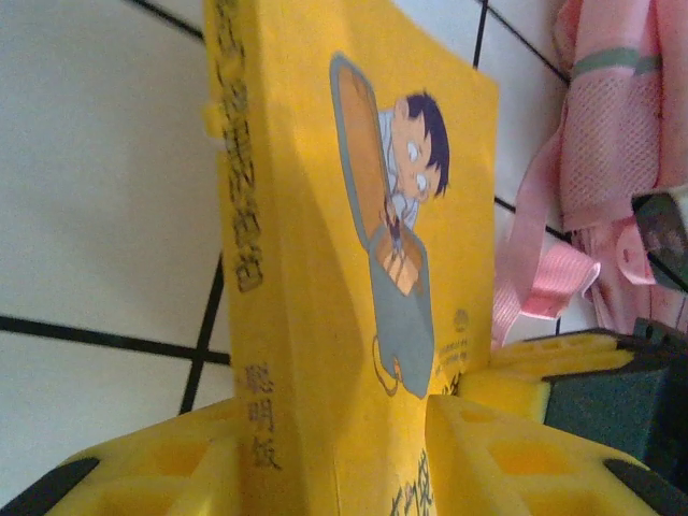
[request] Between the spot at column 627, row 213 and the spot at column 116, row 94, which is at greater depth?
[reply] Looks like the spot at column 627, row 213.
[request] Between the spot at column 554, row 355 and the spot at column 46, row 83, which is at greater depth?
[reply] Looks like the spot at column 554, row 355.
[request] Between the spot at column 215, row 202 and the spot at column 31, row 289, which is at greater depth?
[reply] Looks like the spot at column 215, row 202.
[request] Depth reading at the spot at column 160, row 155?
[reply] The camera is 12.9 centimetres from the spot at column 160, row 155.
